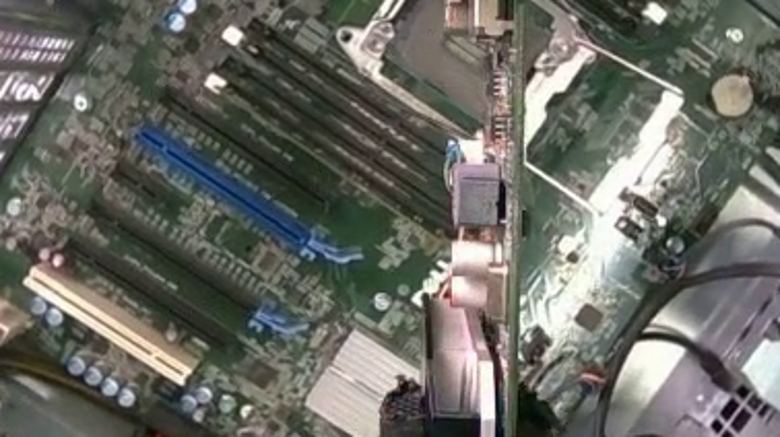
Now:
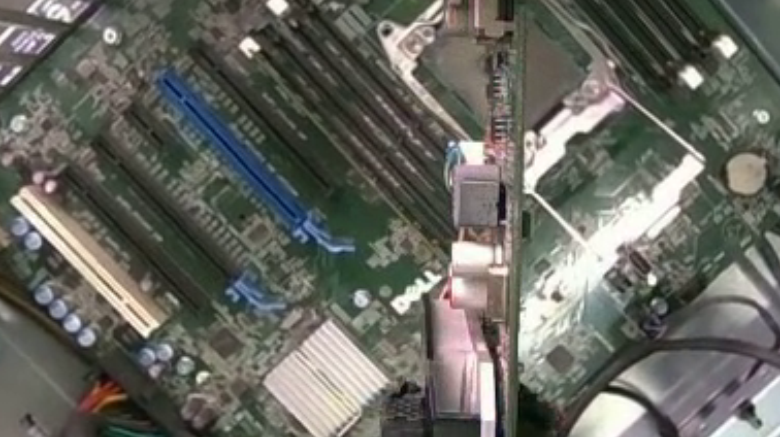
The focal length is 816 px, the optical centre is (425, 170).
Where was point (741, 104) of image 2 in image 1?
[712, 27]
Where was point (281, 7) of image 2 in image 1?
[237, 37]
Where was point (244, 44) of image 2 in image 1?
[209, 81]
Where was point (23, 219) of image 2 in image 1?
[40, 298]
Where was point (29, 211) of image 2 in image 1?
[44, 289]
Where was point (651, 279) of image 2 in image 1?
[660, 220]
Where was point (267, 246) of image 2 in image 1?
[279, 271]
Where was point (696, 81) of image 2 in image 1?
[661, 16]
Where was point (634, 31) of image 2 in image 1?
out of view
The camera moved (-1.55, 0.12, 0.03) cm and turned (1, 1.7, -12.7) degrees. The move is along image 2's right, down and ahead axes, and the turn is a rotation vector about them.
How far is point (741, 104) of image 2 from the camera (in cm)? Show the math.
Same point in image 1: (712, 27)
Lens distortion: small
Corrected for the turn = (712, 27) rotated by (-1, -1.7, 12.7) degrees = (707, 106)
Disparity in x = 707 − 741 = -34 px
Pixels from centre = 707 − 425 = 282 px
Depth = (focal length × move right − pixels from centre × move ahead) ÷ disparity = (816 × (-1.55) − 282 × 0.03) ÷ (-34) = (-1264.8 − 8.46) ÷ (-34) = -1273.26 ÷ (-34) = 37.4 cm
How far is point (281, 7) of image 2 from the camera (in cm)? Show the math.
Same point in image 1: (237, 37)
Lens distortion: small
Corrected for the turn = (237, 37) rotated by (-1, -1.7, 12.7) degrees = (245, 10)
Disparity in x = 245 − 281 = -36 px
Pixels from centre = 245 − 425 = -180 px
Depth = (focal length × move right − pixels from centre × move ahead) ÷ disparity = (816 × (-1.55) − (-180) × 0.03) ÷ (-36) = (-1264.8 − (-5.4)) ÷ (-36) = -1259.4 ÷ (-36) = 35.0 cm
